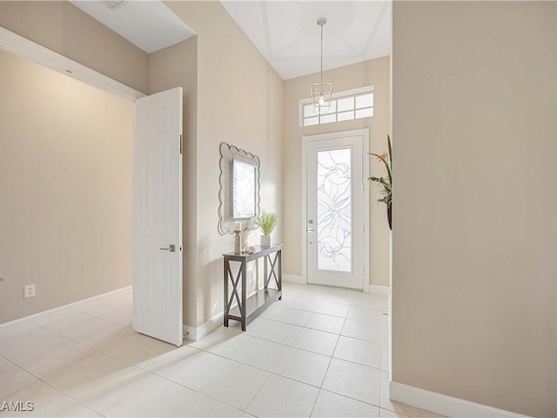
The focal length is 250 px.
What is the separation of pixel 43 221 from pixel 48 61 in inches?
71.7

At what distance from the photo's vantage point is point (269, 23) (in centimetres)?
308

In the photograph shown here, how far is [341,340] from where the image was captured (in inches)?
96.7

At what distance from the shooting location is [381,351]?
2.25 m

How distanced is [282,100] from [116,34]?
103 inches

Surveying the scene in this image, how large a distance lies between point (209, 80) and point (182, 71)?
0.27 m

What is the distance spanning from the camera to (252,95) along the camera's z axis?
347cm

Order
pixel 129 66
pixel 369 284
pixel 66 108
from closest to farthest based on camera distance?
pixel 129 66
pixel 66 108
pixel 369 284

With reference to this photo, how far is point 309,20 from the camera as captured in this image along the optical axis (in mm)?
3021

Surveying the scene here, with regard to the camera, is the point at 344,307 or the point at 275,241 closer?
the point at 344,307

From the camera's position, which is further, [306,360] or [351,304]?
[351,304]

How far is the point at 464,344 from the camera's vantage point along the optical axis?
59.9 inches

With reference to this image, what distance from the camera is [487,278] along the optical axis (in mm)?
1477

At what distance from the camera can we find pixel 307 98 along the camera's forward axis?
170 inches

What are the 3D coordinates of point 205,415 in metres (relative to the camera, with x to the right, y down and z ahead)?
(-0.45, 1.28, 1.54)

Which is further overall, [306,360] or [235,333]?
[235,333]

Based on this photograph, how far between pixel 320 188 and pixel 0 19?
3719 mm

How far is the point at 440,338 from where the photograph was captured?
157cm

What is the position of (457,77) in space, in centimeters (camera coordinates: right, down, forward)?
(111, -81, 154)

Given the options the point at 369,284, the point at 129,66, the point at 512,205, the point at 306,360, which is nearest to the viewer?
the point at 512,205

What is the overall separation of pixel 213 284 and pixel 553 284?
2.62 metres

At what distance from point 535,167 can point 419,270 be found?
851 mm

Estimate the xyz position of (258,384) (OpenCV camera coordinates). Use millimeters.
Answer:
(-143, 1285, 1827)
